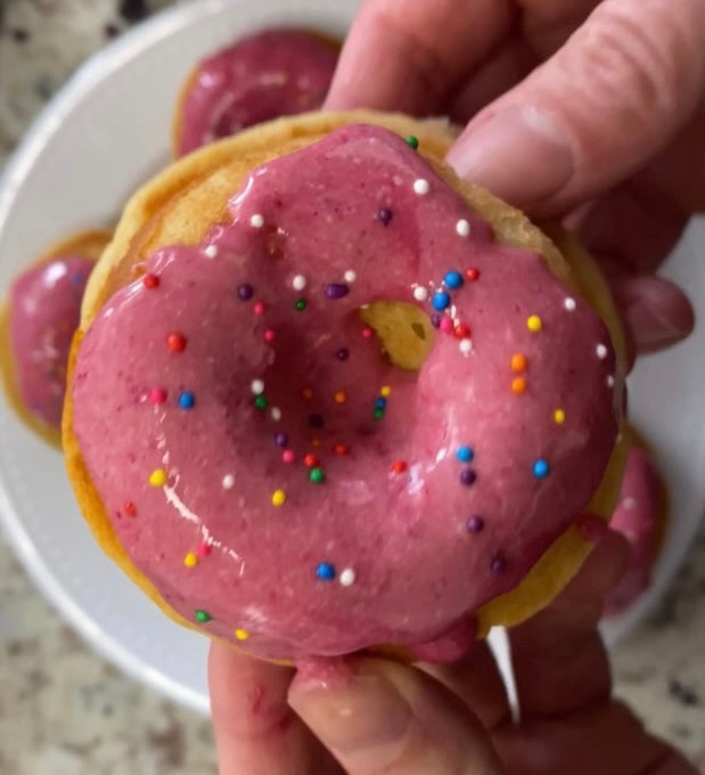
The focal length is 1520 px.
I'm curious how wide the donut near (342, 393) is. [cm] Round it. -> 7 cm
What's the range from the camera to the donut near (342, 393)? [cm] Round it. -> 20 cm
